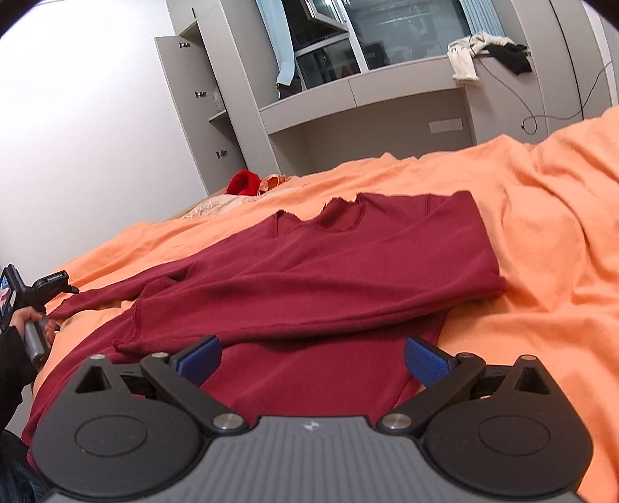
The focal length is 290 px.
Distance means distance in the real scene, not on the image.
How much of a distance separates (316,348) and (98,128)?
1951 millimetres

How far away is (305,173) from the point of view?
7.172 feet

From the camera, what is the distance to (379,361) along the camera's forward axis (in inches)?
6.53

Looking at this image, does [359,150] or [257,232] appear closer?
[257,232]

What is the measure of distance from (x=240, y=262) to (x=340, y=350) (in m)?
0.210

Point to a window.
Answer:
(387, 30)

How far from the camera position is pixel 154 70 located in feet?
4.861

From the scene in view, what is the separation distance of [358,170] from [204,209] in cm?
61.8

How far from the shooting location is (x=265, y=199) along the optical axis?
612 millimetres

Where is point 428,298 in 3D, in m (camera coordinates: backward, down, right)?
(-0.176, 0.016, 0.075)

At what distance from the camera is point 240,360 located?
18.0cm

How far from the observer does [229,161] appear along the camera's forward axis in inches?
84.86

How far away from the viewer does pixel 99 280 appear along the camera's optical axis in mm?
568

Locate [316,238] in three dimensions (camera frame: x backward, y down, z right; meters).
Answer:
(-0.323, -0.038, 0.003)

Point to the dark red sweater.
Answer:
(309,271)

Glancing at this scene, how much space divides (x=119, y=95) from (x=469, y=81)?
2105mm

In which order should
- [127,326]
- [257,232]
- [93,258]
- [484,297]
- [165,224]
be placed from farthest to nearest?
[165,224], [93,258], [257,232], [127,326], [484,297]

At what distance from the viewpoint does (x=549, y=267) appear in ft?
0.601

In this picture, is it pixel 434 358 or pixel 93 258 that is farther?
pixel 93 258
